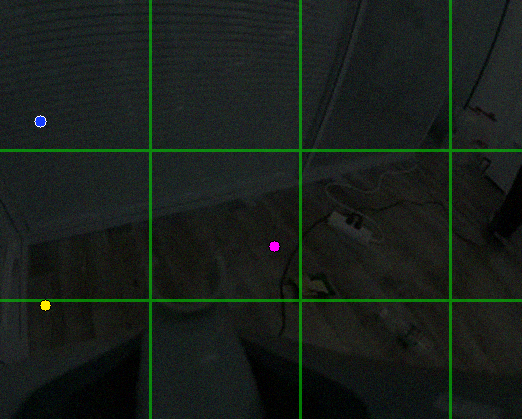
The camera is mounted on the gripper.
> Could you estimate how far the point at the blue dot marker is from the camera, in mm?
That's 557 millimeters.
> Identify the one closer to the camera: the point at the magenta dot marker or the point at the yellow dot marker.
It's the point at the yellow dot marker.
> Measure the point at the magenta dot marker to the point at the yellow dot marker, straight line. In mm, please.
It comes to 925 millimeters.
